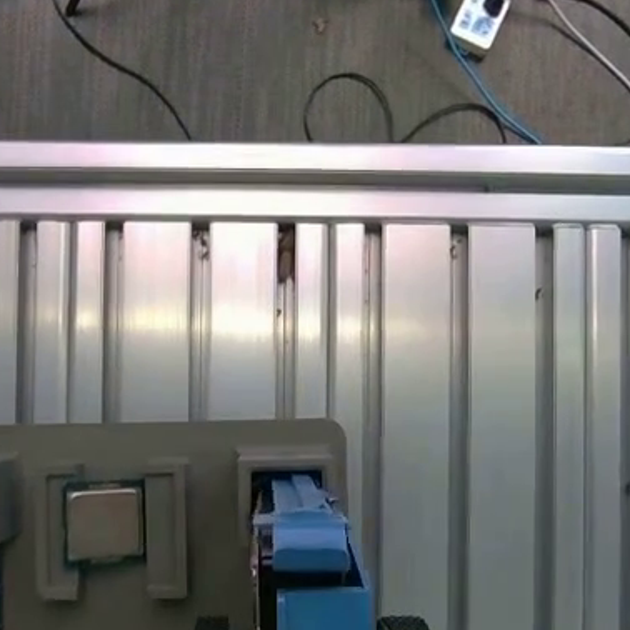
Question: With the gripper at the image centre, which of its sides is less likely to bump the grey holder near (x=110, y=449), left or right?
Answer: right

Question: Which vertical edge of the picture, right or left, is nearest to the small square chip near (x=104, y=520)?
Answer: left

